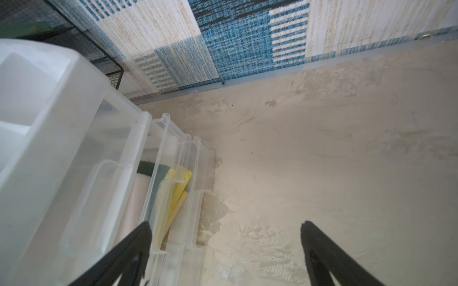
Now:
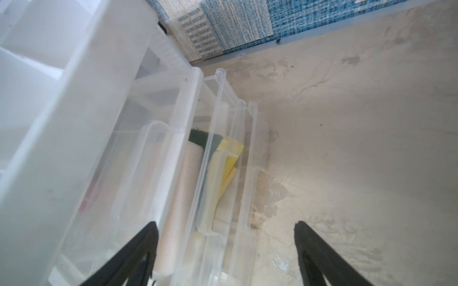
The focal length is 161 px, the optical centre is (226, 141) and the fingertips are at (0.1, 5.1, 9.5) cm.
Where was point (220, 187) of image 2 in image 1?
[169, 211]
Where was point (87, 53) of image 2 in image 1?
[46, 119]
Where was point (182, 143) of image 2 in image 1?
[130, 176]
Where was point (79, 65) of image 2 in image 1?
[40, 128]
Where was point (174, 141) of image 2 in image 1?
[124, 175]
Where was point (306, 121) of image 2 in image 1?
[242, 149]
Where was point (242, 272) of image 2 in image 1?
out of view
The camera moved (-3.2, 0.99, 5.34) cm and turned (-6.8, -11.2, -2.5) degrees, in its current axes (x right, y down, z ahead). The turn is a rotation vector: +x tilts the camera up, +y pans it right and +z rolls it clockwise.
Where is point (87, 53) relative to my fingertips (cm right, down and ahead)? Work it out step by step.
Same point in image 1: (46, 119)
Lens distortion: small
Corrected for the turn = (46, 119) rotated by (6.8, 11.2, 2.5) degrees = (103, 98)
Disparity in y = 98 - 53 = 45 px
Pixels from centre = 98 - 141 = -43 px
Depth = (focal length × move down - pixels from centre × move ahead) / disparity = (161 × 0.99 - (-43) × 5.34) / 45 = (159.39 - (-229.62)) / 45 = 389.01 / 45 = 8.6 cm
Right of the camera ≈ -7.5 cm
Down from the camera ≈ -4.4 cm
Offset = (right, down, depth) - fingertips = (-7.5, -4.4, 8.6) - (0.1, 5.1, 9.5) = (-7.6, -9.5, -0.9) cm
Would closing now pinch that exact spot? no
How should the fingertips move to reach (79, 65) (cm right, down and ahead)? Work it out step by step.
Same point in image 1: (40, 128)
Lens distortion: small, but non-square pixels can throw off triangulation
Estimated depth ≈ 9.2 cm
Right of the camera ≈ -8.4 cm
Down from the camera ≈ -4.1 cm
Offset = (right, down, depth) - fingertips = (-8.4, -4.1, 9.2) - (0.1, 5.1, 9.5) = (-8.5, -9.2, -0.3) cm
Would closing now pinch that exact spot? no
